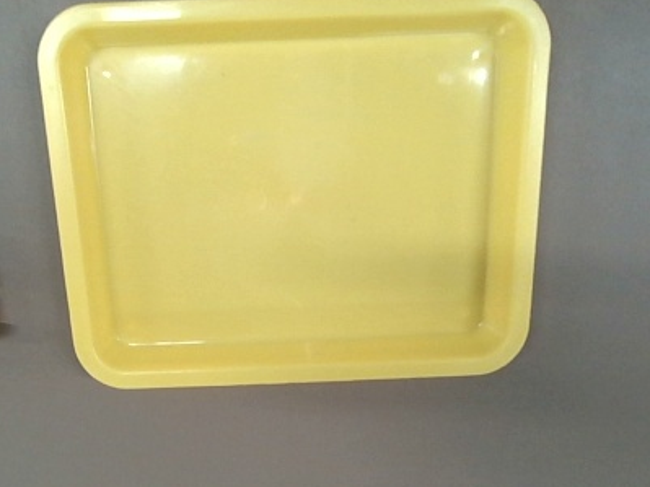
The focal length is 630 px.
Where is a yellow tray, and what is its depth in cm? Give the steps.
Position in the image: (297, 178)
Opposite edges: (56, 197), (538, 178)
Size in the image = √((538 − 56)² + (197 − 178)²) = 482 px
Real size ≈ 33.2 cm
Distance from the camera = focal length × real size ÷ size in the image = 630 × 33.2 ÷ 482 = 43.4 cm
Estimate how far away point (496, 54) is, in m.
0.430
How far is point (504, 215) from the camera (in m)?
0.452
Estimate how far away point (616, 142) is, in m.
0.448
